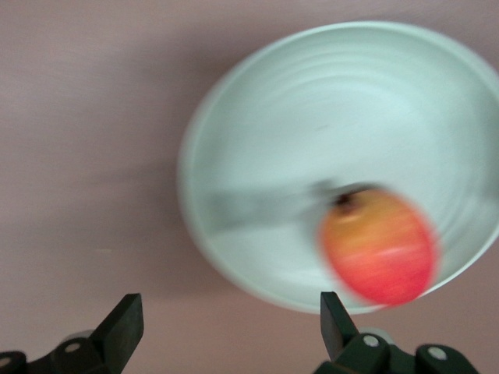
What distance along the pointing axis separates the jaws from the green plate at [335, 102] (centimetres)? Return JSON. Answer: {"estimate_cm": 5.2}
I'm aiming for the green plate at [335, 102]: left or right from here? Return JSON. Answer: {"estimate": "right"}
